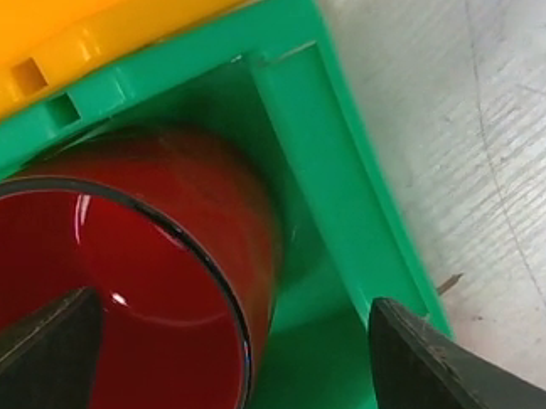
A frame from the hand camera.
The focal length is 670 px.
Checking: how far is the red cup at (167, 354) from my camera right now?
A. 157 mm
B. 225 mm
B
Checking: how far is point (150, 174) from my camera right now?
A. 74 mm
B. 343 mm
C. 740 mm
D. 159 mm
D
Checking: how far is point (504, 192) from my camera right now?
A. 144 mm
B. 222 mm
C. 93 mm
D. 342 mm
B
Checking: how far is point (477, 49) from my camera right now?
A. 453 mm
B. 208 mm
B
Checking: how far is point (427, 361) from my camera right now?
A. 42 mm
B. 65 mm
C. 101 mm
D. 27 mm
C
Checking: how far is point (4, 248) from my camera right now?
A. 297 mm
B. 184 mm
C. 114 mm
B
